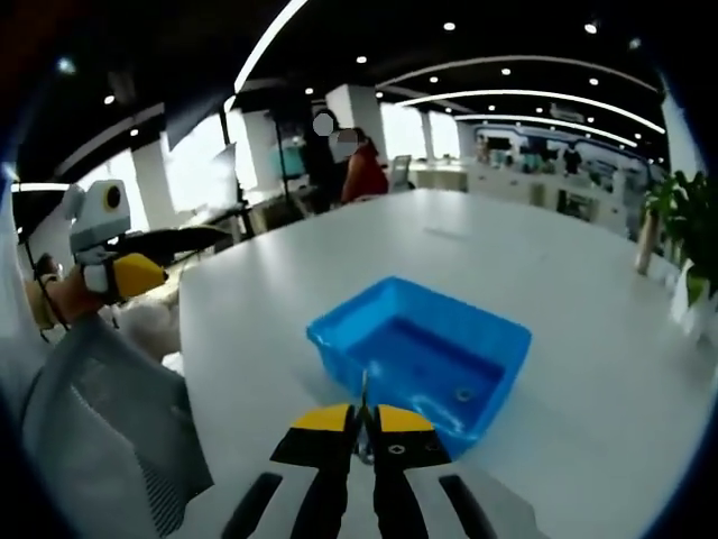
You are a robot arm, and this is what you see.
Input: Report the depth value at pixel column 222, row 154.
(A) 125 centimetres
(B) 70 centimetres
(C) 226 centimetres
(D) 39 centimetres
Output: B
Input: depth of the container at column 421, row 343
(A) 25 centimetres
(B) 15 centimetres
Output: A
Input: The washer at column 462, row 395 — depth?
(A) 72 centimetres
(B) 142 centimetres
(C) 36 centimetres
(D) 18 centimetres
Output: D
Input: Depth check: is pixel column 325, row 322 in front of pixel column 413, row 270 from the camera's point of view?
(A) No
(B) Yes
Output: B
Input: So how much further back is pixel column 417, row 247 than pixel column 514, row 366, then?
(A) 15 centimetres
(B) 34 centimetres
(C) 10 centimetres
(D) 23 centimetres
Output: B
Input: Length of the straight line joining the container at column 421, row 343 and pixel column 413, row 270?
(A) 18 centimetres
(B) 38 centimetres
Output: A
